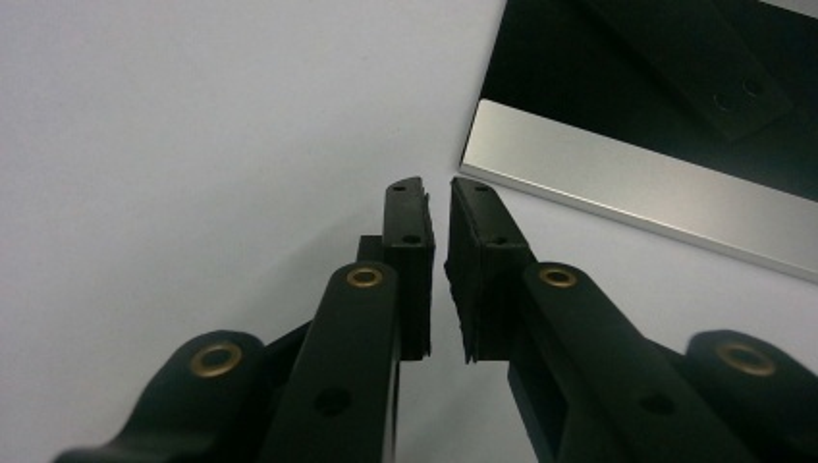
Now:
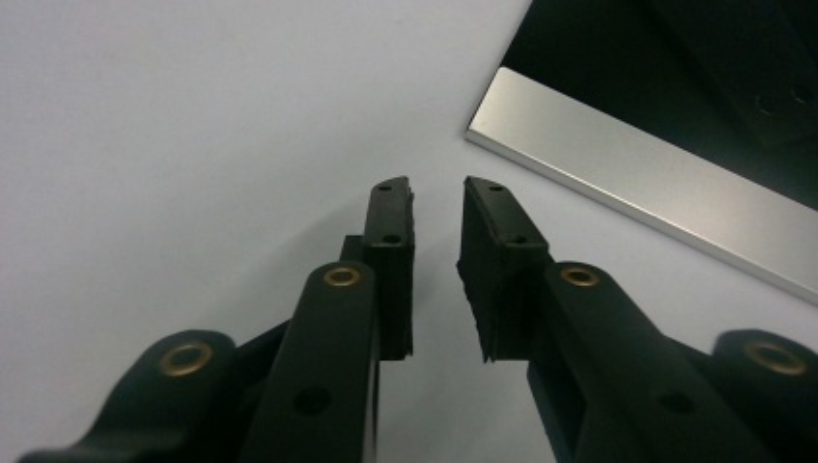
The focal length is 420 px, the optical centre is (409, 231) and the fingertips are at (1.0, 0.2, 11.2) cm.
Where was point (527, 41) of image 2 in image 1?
[501, 73]
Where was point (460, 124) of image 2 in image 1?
[450, 156]
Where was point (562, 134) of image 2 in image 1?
[548, 155]
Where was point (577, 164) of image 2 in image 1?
[566, 181]
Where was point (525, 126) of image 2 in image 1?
[513, 152]
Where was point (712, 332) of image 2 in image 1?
[687, 333]
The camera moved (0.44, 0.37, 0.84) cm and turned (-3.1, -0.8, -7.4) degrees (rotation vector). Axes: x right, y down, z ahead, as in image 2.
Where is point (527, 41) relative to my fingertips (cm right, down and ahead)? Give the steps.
Match in image 1: (501, 73)
Lens distortion: small
With the camera's turn undone = (501, 73) rotated by (3.1, 0.8, 7.4) degrees = (531, 60)
Parallax in y = 60 − 41 = 19 px
Pixels from centre = 60 − 231 = -171 px
Depth = (focal length × move down − pixels from centre × move ahead) / parallax = (420 × 0.37 − (-171) × 0.84) / 19 = (155.4 − (-143.64)) / 19 = 299.04 / 19 = 15.7 cm
Right of the camera = (x − centre x) × depth / focal length = (527 − 409) × 15.7 / 420 = 4.4 cm
Down from the camera = (y − centre y) × depth / focal length = (41 − 231) × 15.7 / 420 = -7.1 cm
From the fingertips = (right, down, depth) − fingertips = (4.4, -7.1, 15.7) − (1.0, 0.2, 11.2) = (3.4, -7.3, 4.5) cm
Between the fingers? no
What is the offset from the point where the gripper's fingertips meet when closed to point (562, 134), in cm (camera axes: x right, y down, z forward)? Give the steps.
Match in image 1: (548, 155)
Lens distortion: small
With the camera's turn undone = (548, 155) rotated by (3.1, 0.8, 7.4) degrees = (566, 150)
Parallax in y = 150 − 134 = 16 px
Pixels from centre = 150 − 231 = -81 px
Depth = (focal length × move down − pixels from centre × move ahead) / parallax = (420 × 0.37 − (-81) × 0.84) / 16 = (155.4 − (-68.04)) / 16 = 223.44 / 16 = 14.0 cm
Right of the camera = (x − centre x) × depth / focal length = (562 − 409) × 14.0 / 420 = 5.1 cm
Down from the camera = (y − centre y) × depth / focal length = (134 − 231) × 14.0 / 420 = -3.2 cm
From the fingertips = (right, down, depth) − fingertips = (5.1, -3.2, 14.0) − (1.0, 0.2, 11.2) = (4.1, -3.4, 2.8) cm
Between the fingers? no
